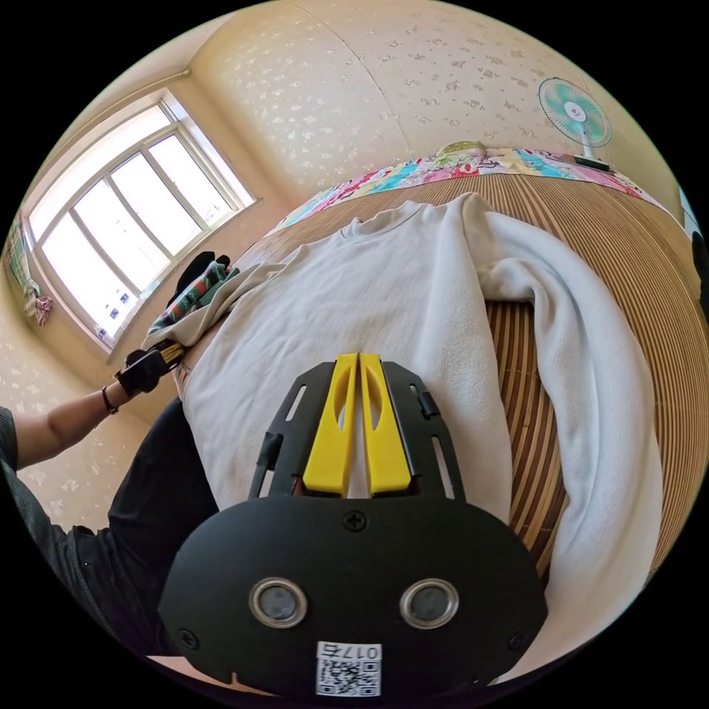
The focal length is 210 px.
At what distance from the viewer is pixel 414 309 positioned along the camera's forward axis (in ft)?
0.709

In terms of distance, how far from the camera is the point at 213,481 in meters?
0.202

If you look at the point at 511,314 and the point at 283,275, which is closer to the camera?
the point at 511,314

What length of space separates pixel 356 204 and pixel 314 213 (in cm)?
42.4

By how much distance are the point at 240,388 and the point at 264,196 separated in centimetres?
253.8

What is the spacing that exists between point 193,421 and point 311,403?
34.5 cm

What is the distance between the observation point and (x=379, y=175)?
42.92 inches

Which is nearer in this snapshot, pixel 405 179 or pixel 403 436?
pixel 403 436

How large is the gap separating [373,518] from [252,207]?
8.630ft

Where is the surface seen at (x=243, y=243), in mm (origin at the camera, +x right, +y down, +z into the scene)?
(-1150, -1201, 1729)

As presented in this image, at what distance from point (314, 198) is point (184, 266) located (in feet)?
4.610

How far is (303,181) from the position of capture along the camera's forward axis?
63.92 inches

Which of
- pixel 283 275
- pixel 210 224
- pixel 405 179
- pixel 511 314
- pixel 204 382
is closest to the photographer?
pixel 511 314

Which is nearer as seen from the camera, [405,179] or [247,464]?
[247,464]

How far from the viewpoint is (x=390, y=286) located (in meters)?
0.261

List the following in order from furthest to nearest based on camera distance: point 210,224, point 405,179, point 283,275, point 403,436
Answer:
point 210,224 → point 405,179 → point 283,275 → point 403,436

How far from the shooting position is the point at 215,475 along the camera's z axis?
0.207 metres

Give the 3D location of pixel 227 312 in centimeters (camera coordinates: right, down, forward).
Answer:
(-36.5, -13.9, 51.5)

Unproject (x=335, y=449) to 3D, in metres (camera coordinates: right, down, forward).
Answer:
(-0.007, 0.031, 0.070)

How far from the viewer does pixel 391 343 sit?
203mm

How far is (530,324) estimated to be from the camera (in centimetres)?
15.2

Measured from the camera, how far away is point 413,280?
24.6 centimetres

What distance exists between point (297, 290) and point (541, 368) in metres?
0.393
